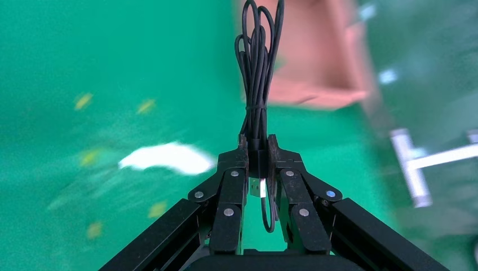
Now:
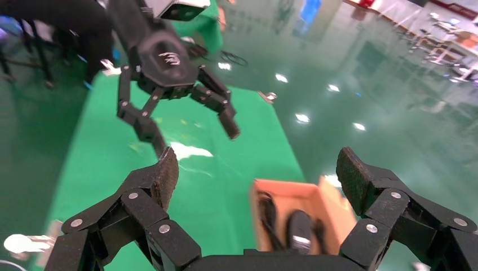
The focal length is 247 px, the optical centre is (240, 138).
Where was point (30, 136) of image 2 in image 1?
out of view
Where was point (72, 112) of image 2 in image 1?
out of view
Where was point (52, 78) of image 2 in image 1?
out of view
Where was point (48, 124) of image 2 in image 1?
out of view
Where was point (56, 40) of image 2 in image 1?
out of view
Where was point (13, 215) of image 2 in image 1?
out of view
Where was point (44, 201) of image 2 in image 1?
out of view
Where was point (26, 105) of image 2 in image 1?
out of view
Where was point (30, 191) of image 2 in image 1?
out of view
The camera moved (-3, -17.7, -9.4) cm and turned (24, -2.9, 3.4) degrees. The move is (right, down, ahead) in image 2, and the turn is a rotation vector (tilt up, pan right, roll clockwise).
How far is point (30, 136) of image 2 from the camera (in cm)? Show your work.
Same point in image 1: out of view, so can't triangulate
Depth ≈ 125.5 cm
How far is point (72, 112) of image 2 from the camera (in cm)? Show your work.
Same point in image 1: out of view, so can't triangulate
Depth ≈ 144.5 cm
